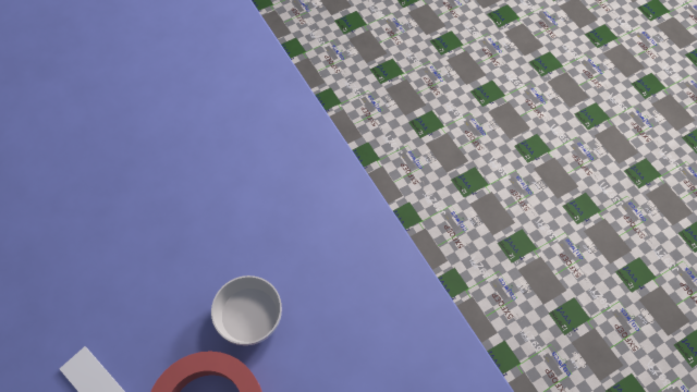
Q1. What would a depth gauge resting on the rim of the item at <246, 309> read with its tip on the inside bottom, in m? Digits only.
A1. 0.02

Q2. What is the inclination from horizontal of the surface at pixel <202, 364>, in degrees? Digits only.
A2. 0

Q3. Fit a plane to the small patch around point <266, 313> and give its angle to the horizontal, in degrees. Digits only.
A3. 0

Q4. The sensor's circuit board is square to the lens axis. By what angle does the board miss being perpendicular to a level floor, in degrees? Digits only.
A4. 64

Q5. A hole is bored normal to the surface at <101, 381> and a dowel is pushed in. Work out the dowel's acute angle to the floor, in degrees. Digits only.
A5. 90

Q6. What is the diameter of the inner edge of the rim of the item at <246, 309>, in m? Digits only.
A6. 0.07

